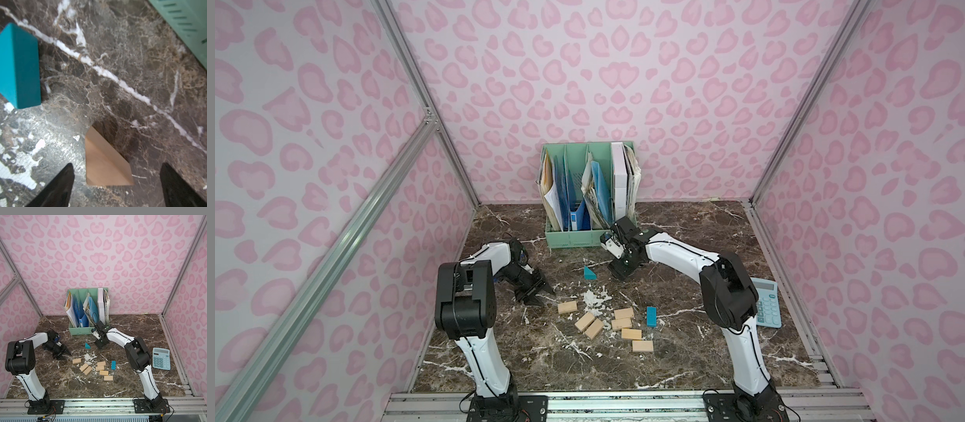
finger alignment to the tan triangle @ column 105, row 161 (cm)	left: 1 / up: 0
